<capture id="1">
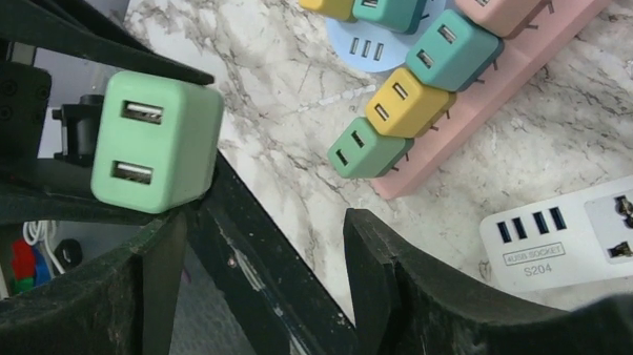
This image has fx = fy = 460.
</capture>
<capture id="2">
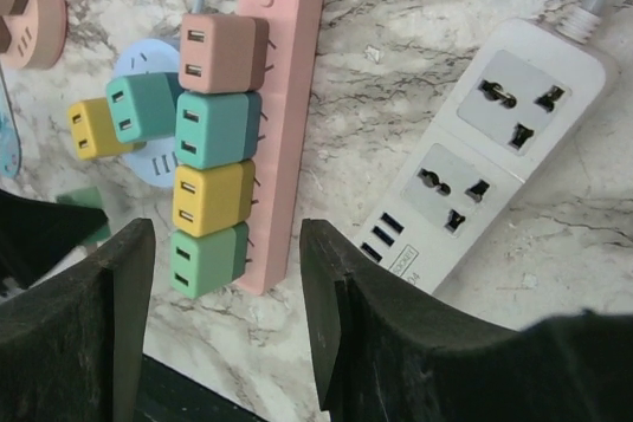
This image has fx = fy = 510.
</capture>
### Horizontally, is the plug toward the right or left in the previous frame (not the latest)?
left

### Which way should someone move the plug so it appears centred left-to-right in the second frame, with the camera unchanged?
right

